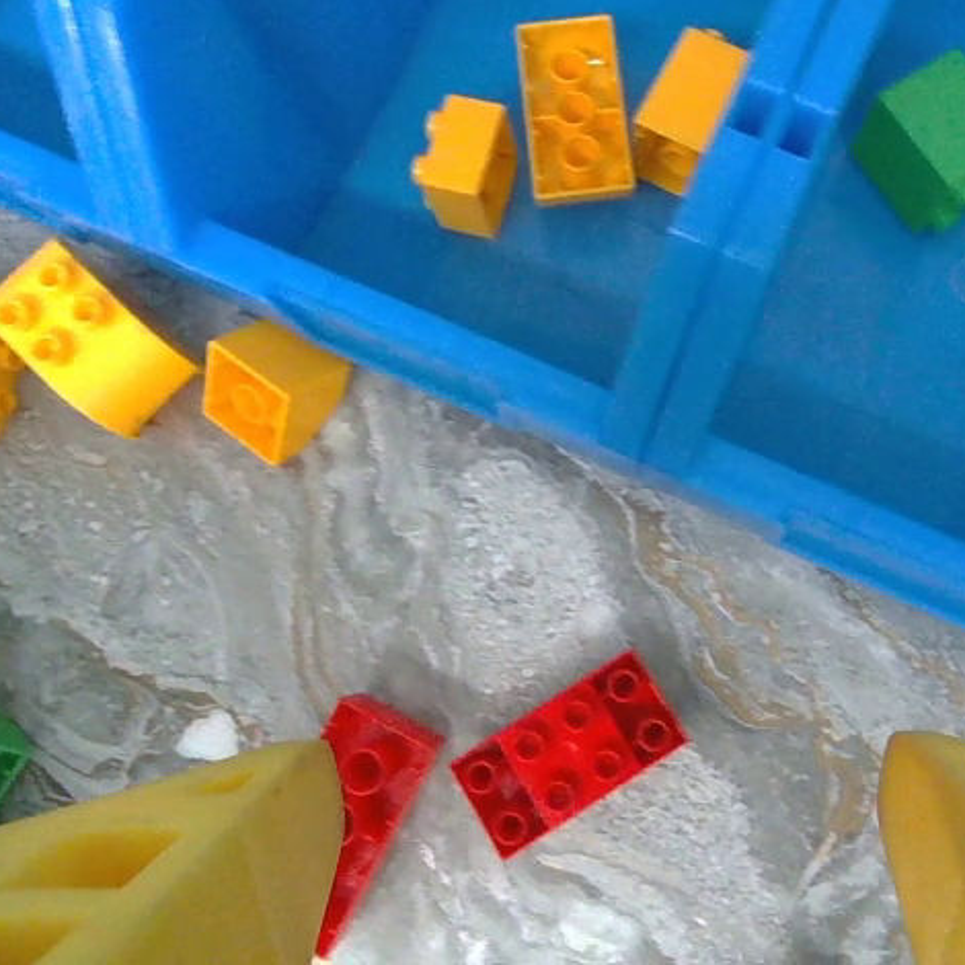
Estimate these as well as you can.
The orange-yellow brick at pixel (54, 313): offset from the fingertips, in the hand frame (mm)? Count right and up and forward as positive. -164, 14, 167
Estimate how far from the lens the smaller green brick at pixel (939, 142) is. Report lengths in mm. 246
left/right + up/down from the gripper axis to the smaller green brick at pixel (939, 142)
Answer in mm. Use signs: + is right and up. 104, 59
